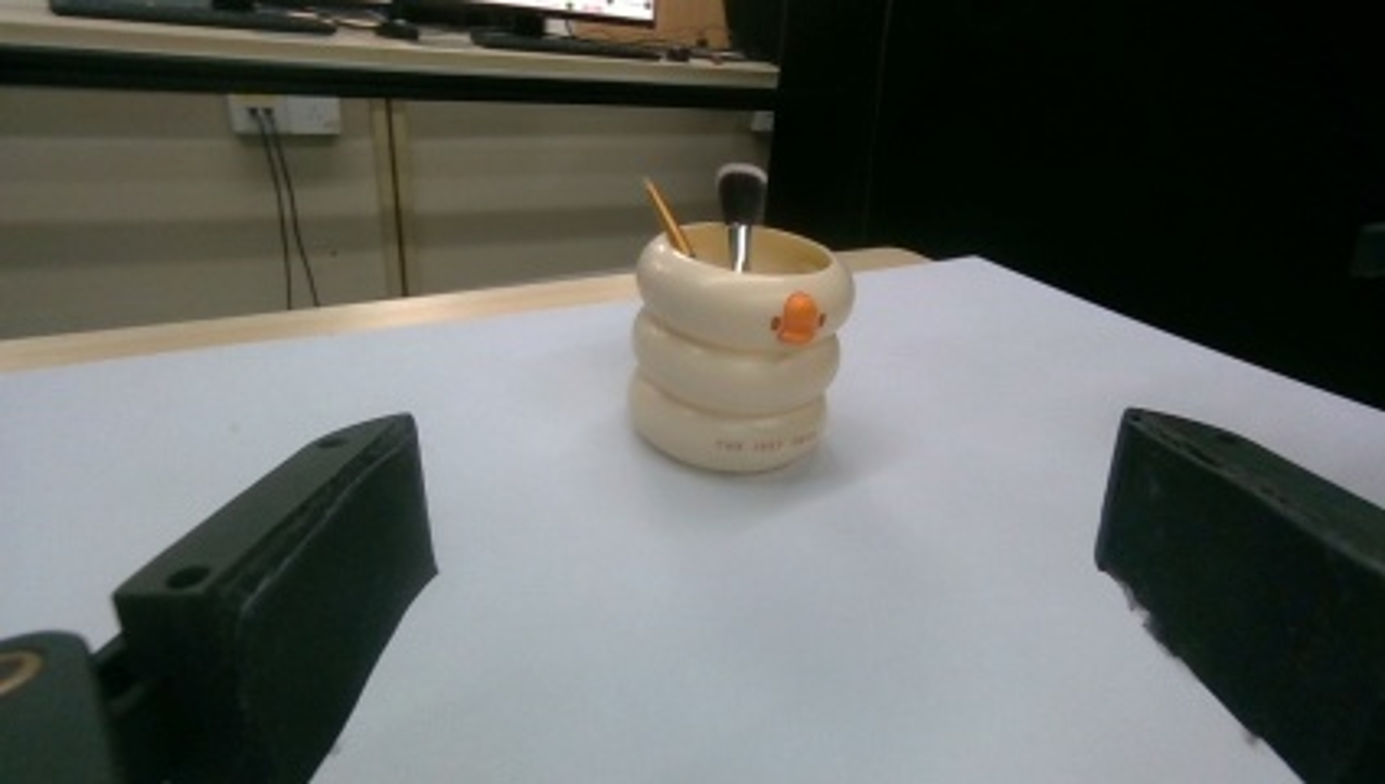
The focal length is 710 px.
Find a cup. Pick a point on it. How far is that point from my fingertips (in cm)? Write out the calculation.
Where the fingertips would meet: pixel (753, 438), depth ≈ 11.4 cm
Cup: pixel (733, 334), depth ≈ 29.7 cm
Forward = object depth - fingertip depth = 29.7 - 11.4 = 18.3 cm
Right of the fingertips ≈ 0.7 cm
Down from the fingertips ≈ -3.1 cm
Straight-line distance = sqrt(forward^2 + right^2 + down^2) = sqrt(18.3^2 + 0.7^2 + (-3.1)^2) = 18.6 cm
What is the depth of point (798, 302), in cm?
29.1
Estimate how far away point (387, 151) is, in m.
1.373
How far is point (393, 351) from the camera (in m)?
0.407
